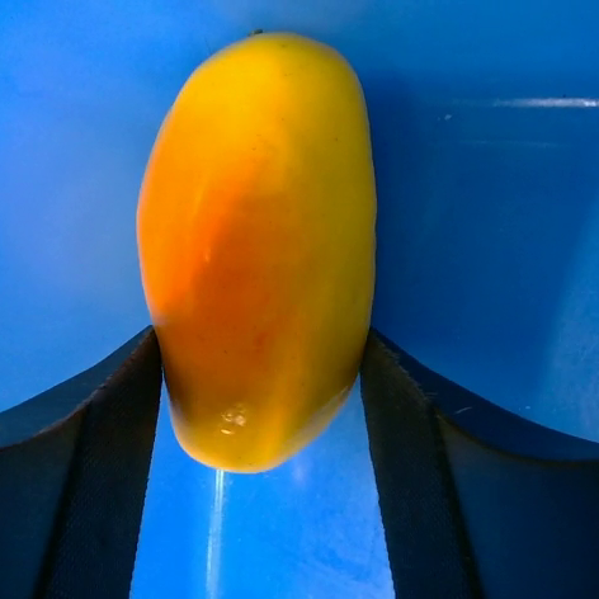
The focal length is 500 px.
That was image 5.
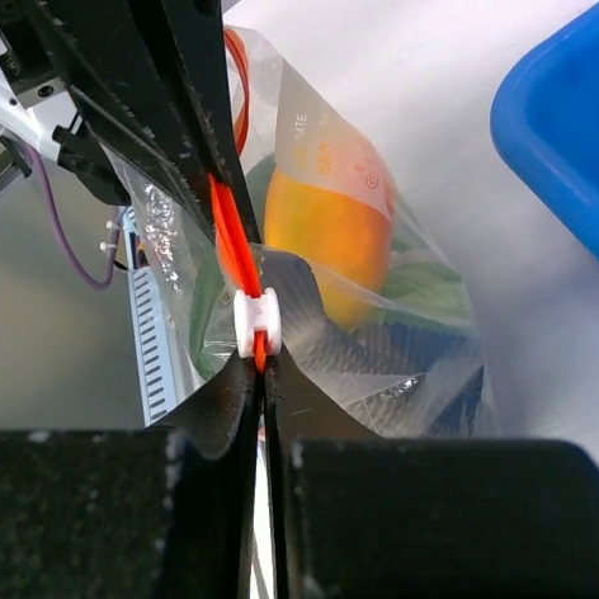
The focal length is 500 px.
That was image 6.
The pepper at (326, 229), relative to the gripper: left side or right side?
right
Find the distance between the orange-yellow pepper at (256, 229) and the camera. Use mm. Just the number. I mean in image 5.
109
